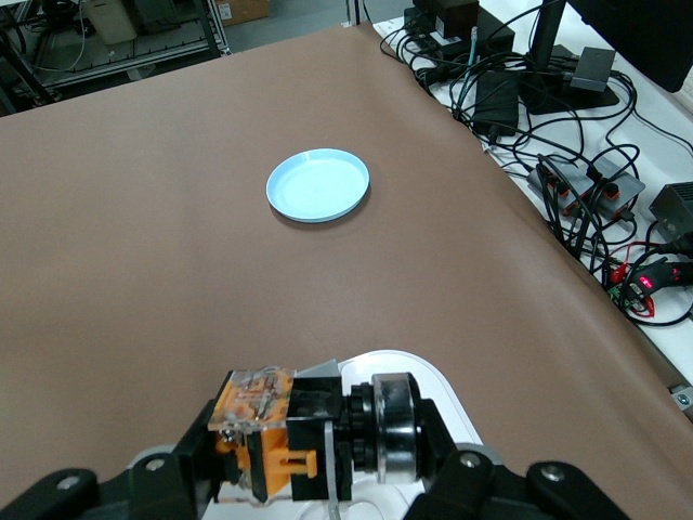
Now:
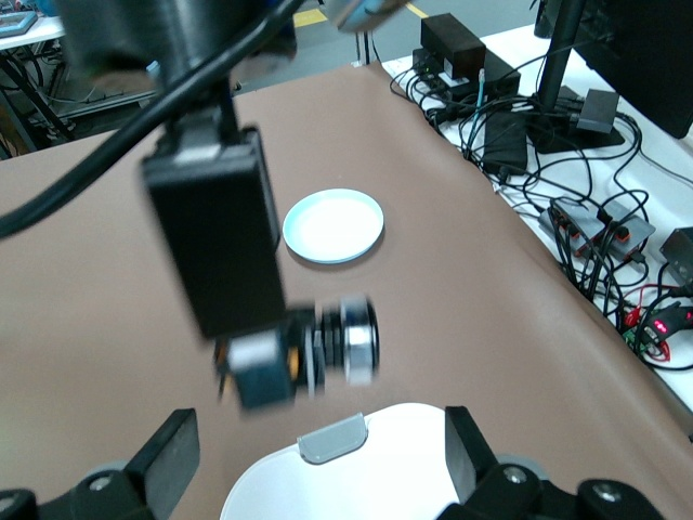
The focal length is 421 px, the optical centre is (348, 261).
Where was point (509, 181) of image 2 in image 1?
[499, 141]
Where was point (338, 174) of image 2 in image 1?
[324, 135]
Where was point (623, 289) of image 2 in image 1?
[610, 247]
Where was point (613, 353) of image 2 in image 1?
[597, 309]
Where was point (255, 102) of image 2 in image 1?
[243, 62]
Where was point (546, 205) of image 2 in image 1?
[535, 163]
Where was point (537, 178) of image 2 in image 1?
[528, 138]
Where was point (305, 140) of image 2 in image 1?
[292, 101]
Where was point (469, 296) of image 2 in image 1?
[454, 254]
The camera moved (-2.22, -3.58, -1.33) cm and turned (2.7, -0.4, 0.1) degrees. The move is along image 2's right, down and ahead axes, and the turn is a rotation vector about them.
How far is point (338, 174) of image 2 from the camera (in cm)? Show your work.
In image 1: (324, 135)
Lens distortion: small
Corrected for the turn = (324, 135) rotated by (-2.7, 0.4, -0.1) degrees = (327, 156)
Disparity in y = 156 - 174 = -18 px
Pixels from centre = 156 - 261 = -105 px
Depth = (focal length * move down - pixels from centre * move ahead) / disparity = (421 * (-3.58) - (-105) * (-1.33)) / (-18) = (-1507.18 - 139.65) / (-18) = -1646.83 / (-18) = 91.5 cm
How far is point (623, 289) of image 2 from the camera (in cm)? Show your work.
In image 1: (610, 247)
Lens distortion: small
Corrected for the turn = (610, 247) rotated by (-2.7, 0.4, -0.1) degrees = (614, 266)
Disparity in y = 266 - 289 = -23 px
Pixels from centre = 266 - 261 = 5 px
Depth = (focal length * move down - pixels from centre * move ahead) / disparity = (421 * (-3.58) - 5 * (-1.33)) / (-23) = (-1507.18 - (-6.65)) / (-23) = -1500.53 / (-23) = 65.2 cm
